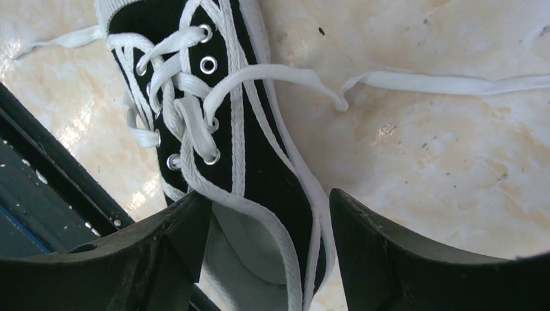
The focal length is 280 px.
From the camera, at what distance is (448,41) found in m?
0.159

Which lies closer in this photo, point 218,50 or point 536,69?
point 218,50

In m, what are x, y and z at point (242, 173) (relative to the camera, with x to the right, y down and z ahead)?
(-0.014, 0.007, 0.126)

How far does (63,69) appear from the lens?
0.213 meters

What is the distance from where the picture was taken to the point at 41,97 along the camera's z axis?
0.225 metres

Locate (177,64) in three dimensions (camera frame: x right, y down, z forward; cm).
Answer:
(-4.7, -4.5, 13.5)

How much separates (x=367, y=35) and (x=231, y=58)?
87 millimetres

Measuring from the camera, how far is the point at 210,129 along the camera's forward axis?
0.125 meters

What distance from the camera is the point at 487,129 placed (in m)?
0.169

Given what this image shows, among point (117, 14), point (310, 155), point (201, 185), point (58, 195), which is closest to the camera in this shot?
point (201, 185)

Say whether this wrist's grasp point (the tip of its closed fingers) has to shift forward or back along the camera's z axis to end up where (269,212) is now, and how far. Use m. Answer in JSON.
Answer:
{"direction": "back", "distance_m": 0.021}

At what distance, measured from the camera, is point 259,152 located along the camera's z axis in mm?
132

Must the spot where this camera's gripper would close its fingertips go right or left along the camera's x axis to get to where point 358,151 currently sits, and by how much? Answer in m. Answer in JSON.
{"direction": "right", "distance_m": 0.060}

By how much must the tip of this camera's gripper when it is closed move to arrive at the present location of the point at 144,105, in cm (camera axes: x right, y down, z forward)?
(-6.7, -4.8, 0.1)

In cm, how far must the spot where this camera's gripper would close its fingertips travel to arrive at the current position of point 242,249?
3.4

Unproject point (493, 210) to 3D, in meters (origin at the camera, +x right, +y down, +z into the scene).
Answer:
(0.143, 0.035, 0.182)

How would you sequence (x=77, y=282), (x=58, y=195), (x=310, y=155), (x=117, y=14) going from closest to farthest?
(x=77, y=282)
(x=117, y=14)
(x=310, y=155)
(x=58, y=195)

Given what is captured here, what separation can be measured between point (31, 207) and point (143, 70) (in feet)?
0.717

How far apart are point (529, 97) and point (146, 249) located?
0.682 ft

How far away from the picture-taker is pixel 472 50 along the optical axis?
15.8 centimetres

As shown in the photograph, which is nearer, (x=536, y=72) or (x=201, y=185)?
(x=201, y=185)

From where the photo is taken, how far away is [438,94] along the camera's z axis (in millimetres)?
168

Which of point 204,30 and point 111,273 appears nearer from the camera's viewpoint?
point 111,273

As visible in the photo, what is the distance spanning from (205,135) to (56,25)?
17.6 cm

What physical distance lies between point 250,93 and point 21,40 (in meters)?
0.211

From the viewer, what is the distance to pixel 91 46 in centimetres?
20.3

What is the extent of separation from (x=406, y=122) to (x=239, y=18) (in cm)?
11.8
